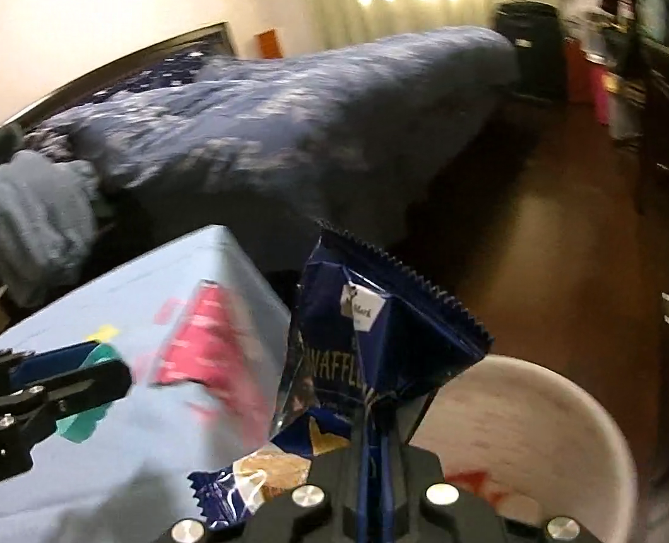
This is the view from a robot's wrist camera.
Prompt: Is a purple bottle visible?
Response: Nope

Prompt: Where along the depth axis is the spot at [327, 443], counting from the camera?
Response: About 116 millimetres

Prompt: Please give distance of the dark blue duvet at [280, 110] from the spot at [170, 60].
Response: About 2101 millimetres

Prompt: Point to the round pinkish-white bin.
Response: [558, 432]

